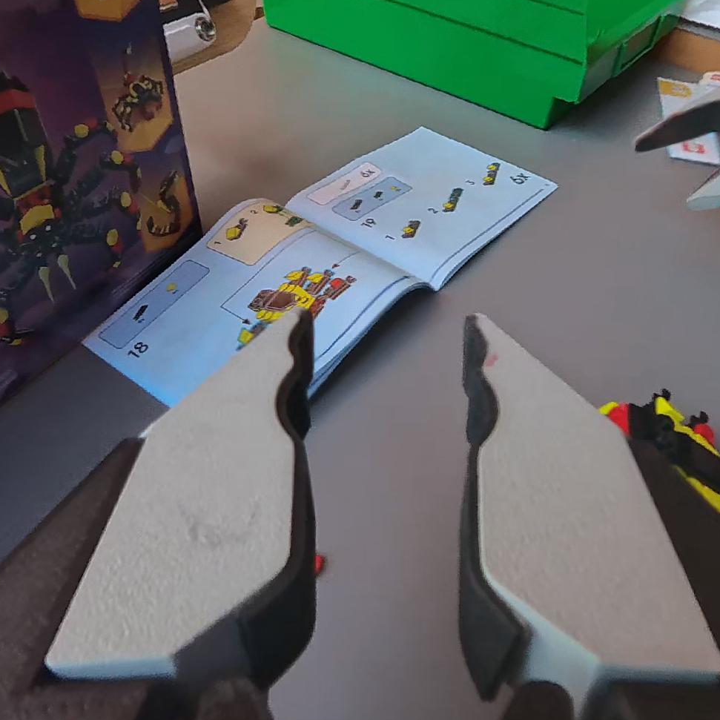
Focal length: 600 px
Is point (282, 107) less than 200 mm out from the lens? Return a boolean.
false
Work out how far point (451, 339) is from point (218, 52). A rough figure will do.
~220 mm
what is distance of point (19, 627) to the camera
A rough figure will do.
~68 mm
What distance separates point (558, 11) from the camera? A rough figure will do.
~354 mm
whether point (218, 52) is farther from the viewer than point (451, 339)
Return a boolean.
true
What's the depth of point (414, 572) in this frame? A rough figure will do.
~197 mm
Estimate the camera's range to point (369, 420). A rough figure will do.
~239 mm
